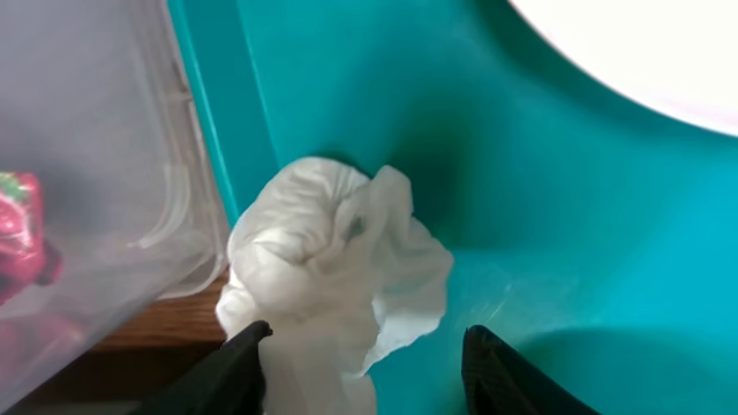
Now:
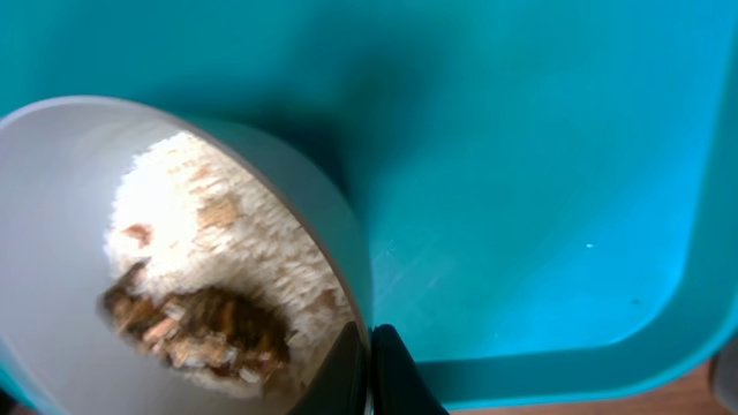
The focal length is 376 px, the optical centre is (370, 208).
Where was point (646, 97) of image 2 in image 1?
out of view
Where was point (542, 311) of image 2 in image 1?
out of view
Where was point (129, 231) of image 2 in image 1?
out of view
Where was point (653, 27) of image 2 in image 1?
out of view
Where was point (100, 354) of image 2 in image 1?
out of view
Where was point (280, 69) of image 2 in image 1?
[712, 392]
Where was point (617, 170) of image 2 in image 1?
out of view
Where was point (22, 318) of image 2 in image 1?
out of view
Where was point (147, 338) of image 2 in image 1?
out of view
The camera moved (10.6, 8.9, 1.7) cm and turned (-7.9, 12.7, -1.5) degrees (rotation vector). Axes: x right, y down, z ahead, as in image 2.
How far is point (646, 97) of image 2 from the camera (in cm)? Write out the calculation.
Same point in image 1: out of view, so can't triangulate
Depth ≈ 12.7 cm
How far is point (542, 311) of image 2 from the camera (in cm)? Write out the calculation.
Same point in image 1: out of view, so can't triangulate
Depth ≈ 16.0 cm
